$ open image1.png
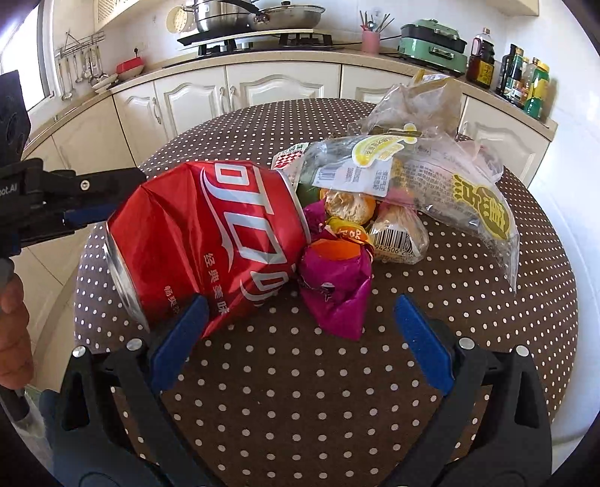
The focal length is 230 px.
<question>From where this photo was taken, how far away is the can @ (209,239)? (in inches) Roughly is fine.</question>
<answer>Its depth is about 4 in.</answer>
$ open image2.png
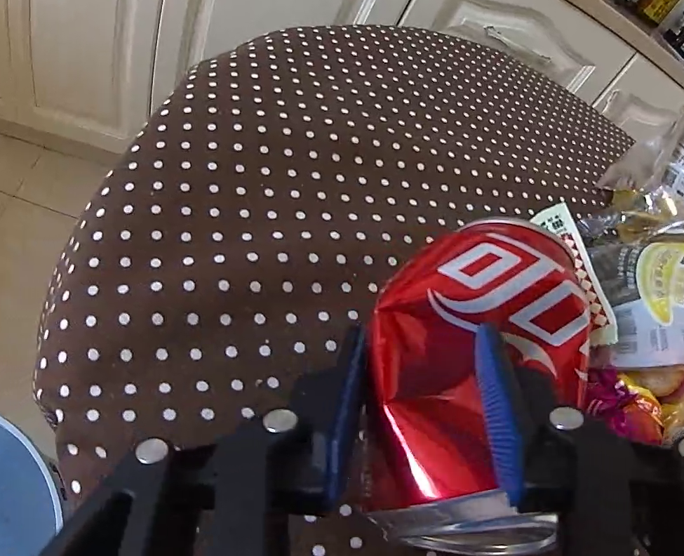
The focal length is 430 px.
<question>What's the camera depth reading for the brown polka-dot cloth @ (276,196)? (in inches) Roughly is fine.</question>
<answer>Around 7 in.</answer>
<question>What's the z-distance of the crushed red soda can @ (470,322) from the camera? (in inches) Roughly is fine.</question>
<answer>Roughly 5 in from the viewpoint.</answer>
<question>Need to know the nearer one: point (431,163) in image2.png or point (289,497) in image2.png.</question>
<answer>Pretty sure it's point (289,497) in image2.png.</answer>
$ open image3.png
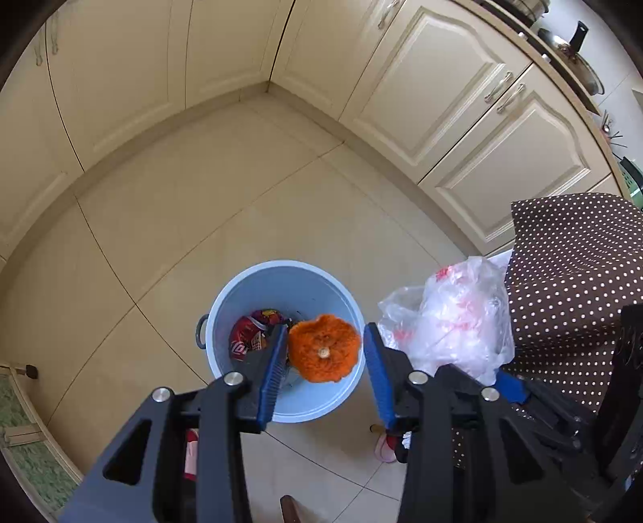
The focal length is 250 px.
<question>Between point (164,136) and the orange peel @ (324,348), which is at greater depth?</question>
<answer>point (164,136)</answer>
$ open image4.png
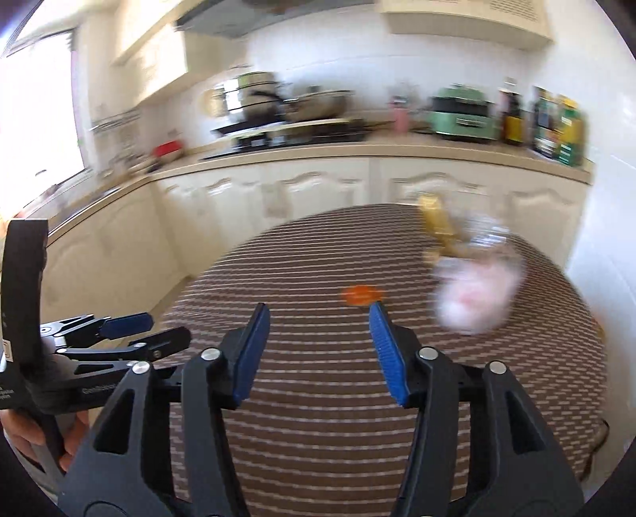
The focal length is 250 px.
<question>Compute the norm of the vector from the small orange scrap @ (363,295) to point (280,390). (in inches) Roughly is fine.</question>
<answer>6 in</answer>
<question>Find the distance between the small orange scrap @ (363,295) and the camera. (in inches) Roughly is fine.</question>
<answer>It's about 11 in away.</answer>
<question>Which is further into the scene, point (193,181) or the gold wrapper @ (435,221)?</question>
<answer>Point (193,181) is farther.</answer>
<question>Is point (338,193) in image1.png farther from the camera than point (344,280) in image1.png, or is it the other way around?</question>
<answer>Point (338,193) in image1.png sits farther back.</answer>
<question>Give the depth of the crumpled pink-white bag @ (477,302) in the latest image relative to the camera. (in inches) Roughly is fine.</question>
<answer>8 in.</answer>
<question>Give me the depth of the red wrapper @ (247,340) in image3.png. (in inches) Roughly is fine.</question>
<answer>20 in or so.</answer>
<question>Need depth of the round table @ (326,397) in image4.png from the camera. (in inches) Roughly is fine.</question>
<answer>Looks like 7 in.</answer>
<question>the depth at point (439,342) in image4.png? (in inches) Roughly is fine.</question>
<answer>The depth is 8 in.</answer>
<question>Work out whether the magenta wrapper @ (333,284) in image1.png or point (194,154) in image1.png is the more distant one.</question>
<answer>I think point (194,154) in image1.png.</answer>
